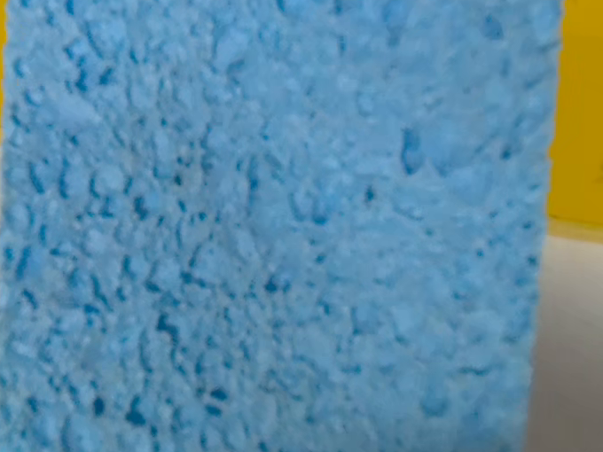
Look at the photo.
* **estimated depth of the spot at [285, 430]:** 77 millimetres
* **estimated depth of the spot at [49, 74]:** 77 millimetres
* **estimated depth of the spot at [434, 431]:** 80 millimetres
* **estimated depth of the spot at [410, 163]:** 81 millimetres
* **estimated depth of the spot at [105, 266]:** 76 millimetres
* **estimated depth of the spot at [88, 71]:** 77 millimetres
